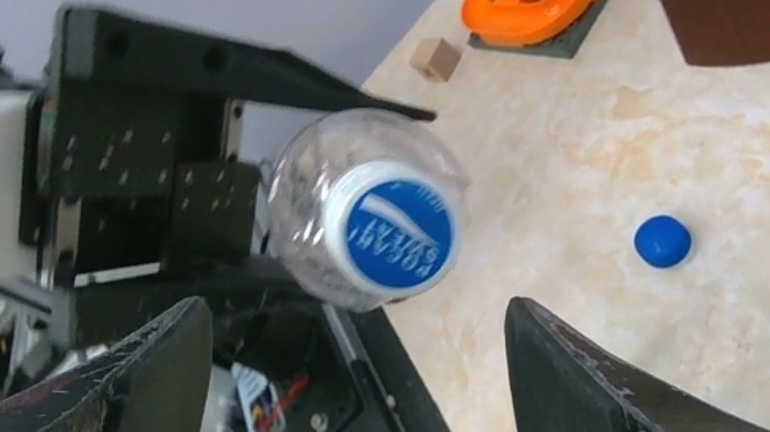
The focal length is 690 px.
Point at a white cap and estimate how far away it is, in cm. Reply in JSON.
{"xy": [388, 211], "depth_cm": 15.2}
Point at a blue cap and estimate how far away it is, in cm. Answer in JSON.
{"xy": [664, 234], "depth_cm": 39.8}
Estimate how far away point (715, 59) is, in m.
0.441
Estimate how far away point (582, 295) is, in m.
0.435
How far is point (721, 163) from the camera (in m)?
0.410
